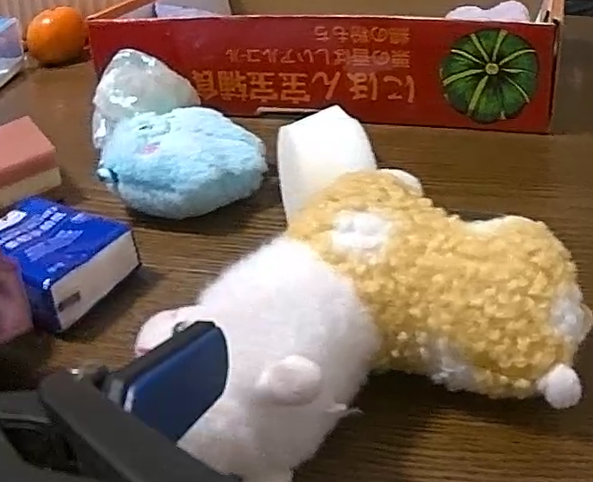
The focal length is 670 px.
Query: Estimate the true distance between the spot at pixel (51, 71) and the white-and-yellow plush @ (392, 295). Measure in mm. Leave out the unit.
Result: 536
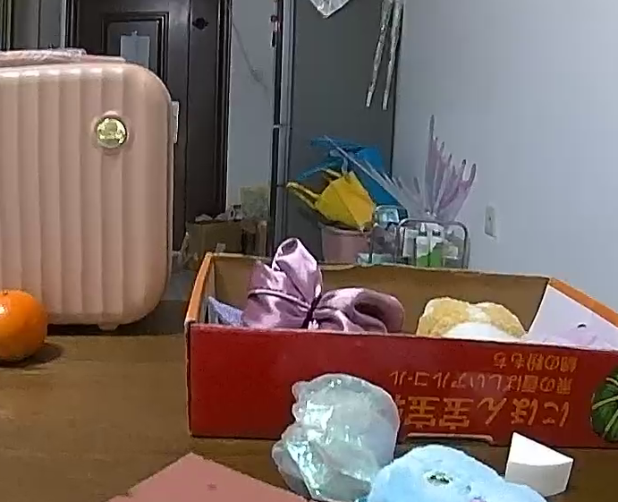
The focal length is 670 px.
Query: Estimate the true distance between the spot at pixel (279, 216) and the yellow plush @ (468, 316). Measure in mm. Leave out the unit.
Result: 2779
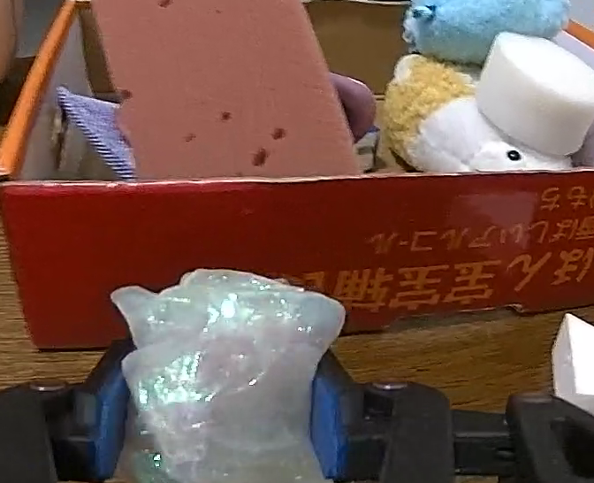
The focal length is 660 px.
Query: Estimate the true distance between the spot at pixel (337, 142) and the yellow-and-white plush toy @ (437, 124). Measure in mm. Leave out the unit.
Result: 126
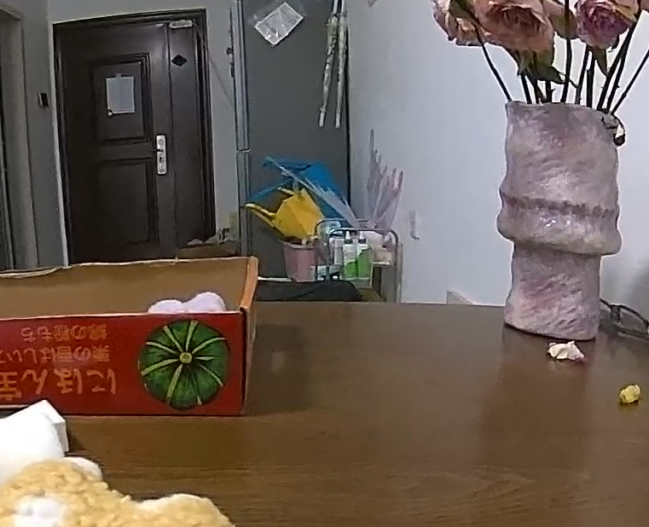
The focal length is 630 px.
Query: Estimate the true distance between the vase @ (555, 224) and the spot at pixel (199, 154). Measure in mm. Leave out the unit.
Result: 4484
